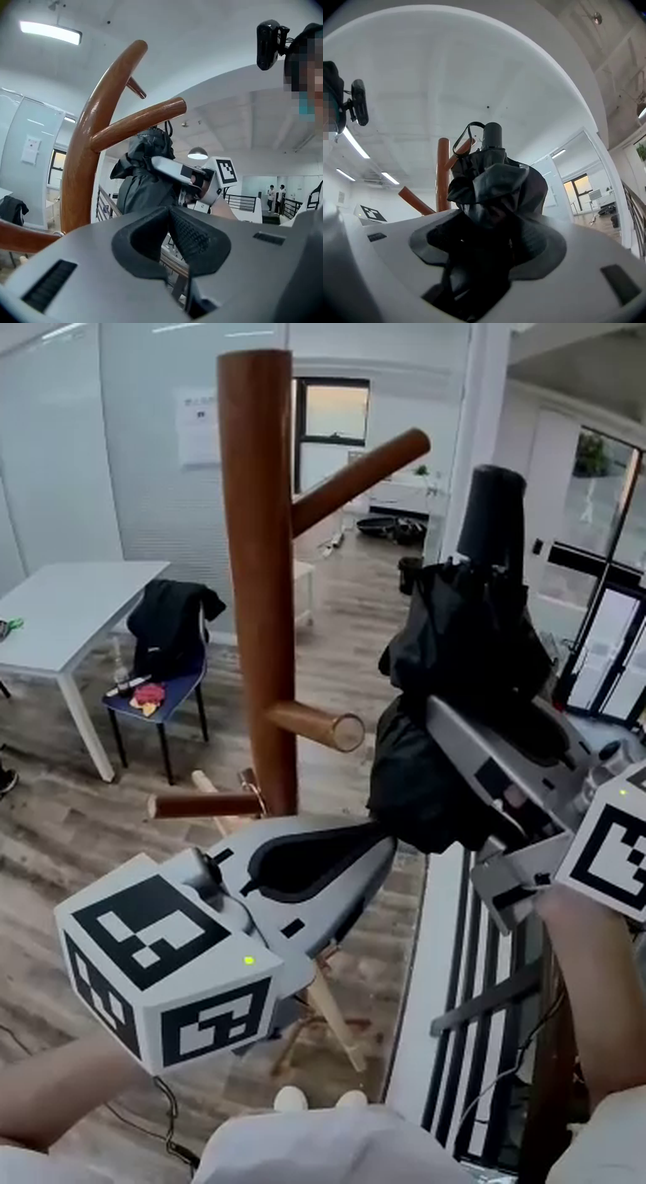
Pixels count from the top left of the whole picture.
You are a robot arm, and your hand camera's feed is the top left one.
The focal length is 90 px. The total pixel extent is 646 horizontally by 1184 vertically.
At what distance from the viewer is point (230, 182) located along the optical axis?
160 millimetres

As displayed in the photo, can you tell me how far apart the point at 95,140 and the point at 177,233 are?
133 mm

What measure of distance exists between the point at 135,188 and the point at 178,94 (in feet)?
2.655

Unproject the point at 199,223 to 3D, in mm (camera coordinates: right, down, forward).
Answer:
(30, 51, 66)

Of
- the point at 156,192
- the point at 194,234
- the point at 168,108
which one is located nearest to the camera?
the point at 194,234

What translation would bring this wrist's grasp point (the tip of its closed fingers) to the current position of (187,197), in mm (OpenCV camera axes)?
(36, 20, 67)

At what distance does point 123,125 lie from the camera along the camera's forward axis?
9.0 centimetres

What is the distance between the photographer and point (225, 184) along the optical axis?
155mm

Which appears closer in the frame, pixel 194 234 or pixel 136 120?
pixel 194 234

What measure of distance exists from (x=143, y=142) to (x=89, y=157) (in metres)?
0.095

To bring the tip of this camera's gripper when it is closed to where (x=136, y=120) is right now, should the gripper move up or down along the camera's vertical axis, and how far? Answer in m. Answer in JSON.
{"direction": "up", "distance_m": 0.093}

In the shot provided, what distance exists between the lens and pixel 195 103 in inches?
28.86

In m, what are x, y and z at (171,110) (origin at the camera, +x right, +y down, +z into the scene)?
(0.009, -0.052, 0.088)

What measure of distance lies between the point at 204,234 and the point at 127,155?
0.167 m

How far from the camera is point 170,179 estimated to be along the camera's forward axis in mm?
158

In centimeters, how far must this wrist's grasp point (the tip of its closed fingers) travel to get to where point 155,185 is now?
5.5

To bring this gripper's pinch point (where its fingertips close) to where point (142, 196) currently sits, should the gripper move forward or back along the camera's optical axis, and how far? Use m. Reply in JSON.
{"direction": "forward", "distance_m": 0.041}

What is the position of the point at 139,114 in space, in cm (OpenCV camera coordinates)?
(-2.3, -4.7, 9.0)

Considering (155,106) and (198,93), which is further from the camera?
(198,93)

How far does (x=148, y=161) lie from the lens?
0.161 meters

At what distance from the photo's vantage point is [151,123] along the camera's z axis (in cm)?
9.2

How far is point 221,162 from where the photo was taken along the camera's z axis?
0.178 metres

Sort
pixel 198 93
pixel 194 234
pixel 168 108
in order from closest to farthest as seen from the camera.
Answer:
pixel 194 234 → pixel 168 108 → pixel 198 93

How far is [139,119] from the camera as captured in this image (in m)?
0.089

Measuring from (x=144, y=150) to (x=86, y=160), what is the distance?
96 millimetres

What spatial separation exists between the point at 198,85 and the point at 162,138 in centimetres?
67.5

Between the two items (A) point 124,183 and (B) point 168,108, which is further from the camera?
(A) point 124,183
